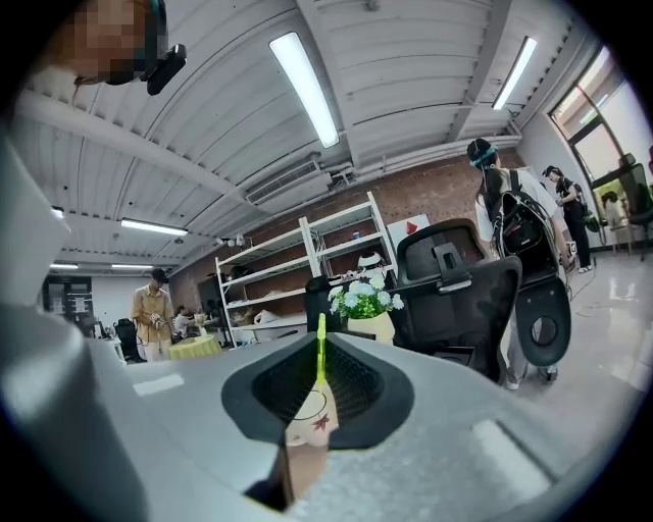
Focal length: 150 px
(1) Tell me the distance from the viewpoint to the spot at x=314, y=236. (in m) Round it. Answer in a sentence.
Solution: I'd say 2.3 meters.
(2) The spot at x=325, y=289 is how far from the camera? (in m) Round it. Tell me briefly.
Solution: Depth: 1.6 meters.
(3) Which one is less deep in the scene, the spot at x=343, y=129 or the spot at x=463, y=200? Answer in a sentence.
Solution: That would be the spot at x=343, y=129.
(4) How far off is the spot at x=314, y=236 from the spot at x=325, y=289? (in m) Round it. Tell me briefly.
Solution: 1.0 meters or so.
